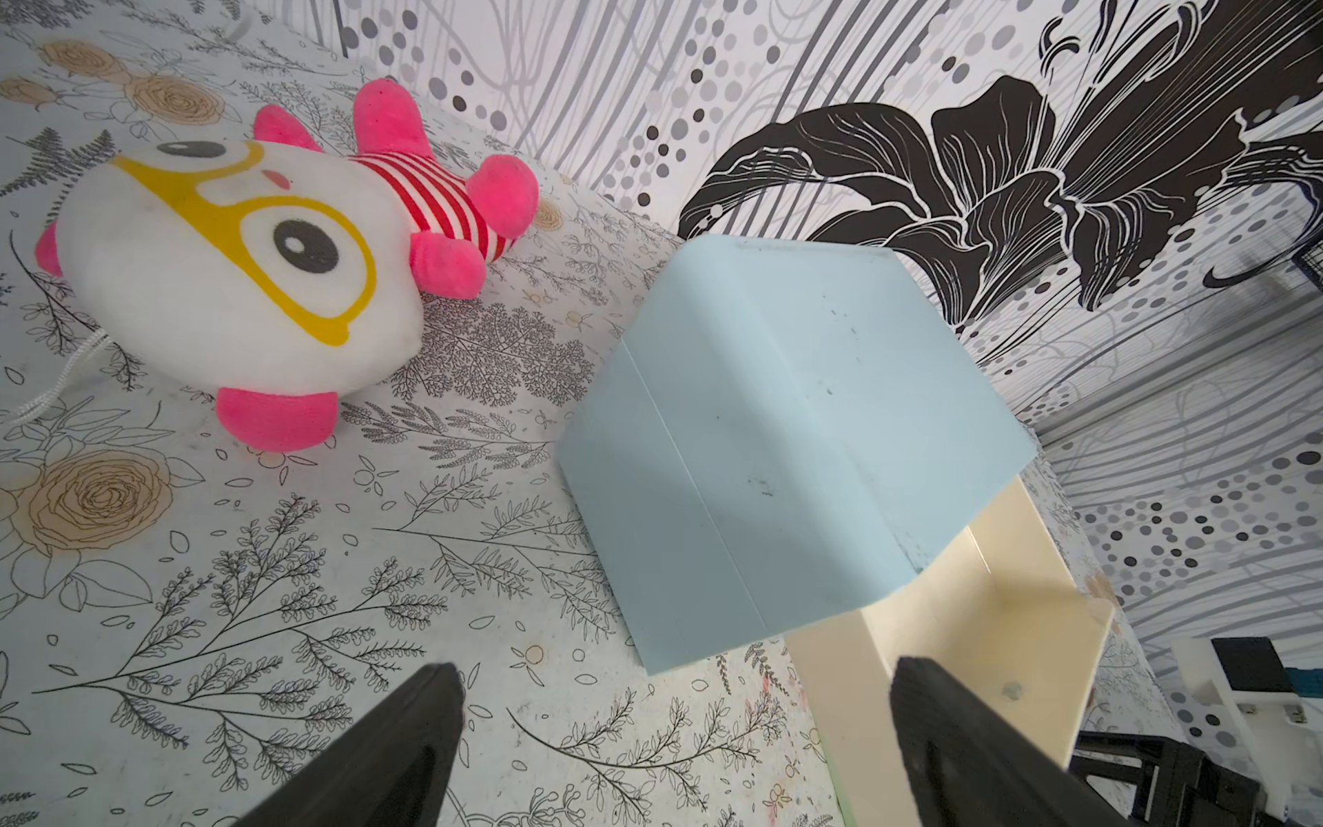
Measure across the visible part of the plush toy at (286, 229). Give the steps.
Real span ≈ 18.7 cm
Endpoints: (148, 363), (415, 105)
Apparent span = √((415 - 148)² + (363 - 105)²) = 371 px
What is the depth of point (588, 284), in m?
0.377
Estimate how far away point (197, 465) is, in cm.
19.9
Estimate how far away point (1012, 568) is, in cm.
25.0
